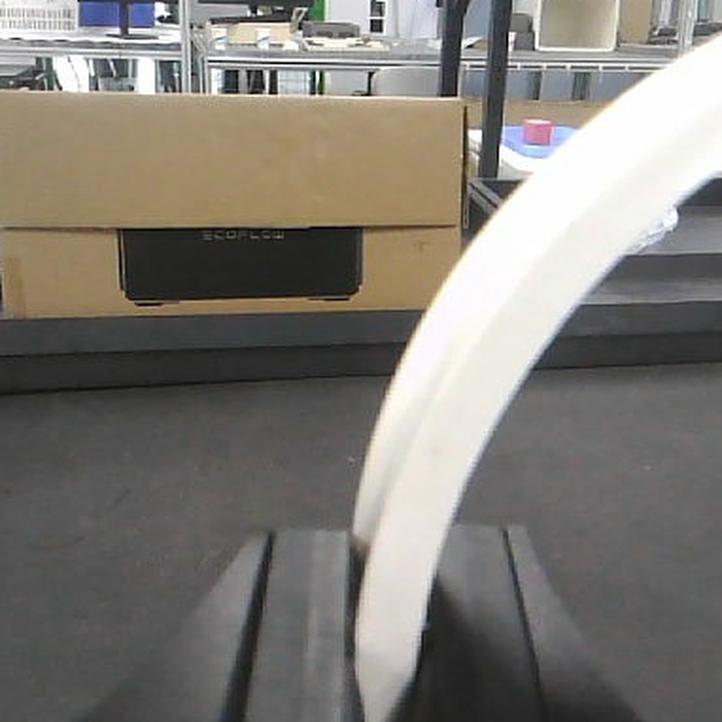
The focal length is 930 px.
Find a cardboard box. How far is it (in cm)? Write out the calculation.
Position in the image: (292, 203)
Edge pixels: (224, 97), (224, 310)
Size in the image = 310 - 97 = 213 px
True size ≈ 20.7 cm
Distance = focal length · true size / size in the image = 930 · 20.7 / 213 = 90.4 cm
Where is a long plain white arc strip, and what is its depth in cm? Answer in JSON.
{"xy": [566, 227], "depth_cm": 8.7}
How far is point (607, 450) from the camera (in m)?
0.84
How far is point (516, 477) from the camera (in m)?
0.79
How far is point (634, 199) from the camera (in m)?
0.09
